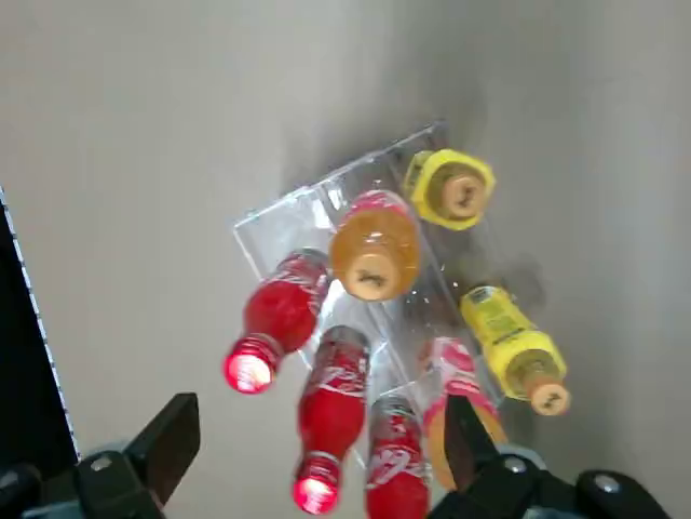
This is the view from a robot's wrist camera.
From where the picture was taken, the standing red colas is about 293 millimeters away.
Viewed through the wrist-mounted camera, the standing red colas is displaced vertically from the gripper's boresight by 61 millimeters down.
